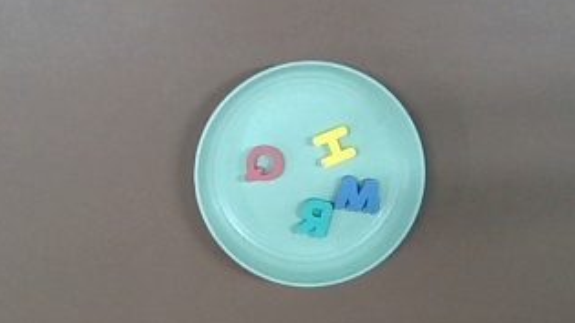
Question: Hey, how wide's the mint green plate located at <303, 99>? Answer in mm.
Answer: Approximately 200 millimeters.

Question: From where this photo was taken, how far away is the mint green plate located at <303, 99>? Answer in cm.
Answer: Approximately 63 centimeters.

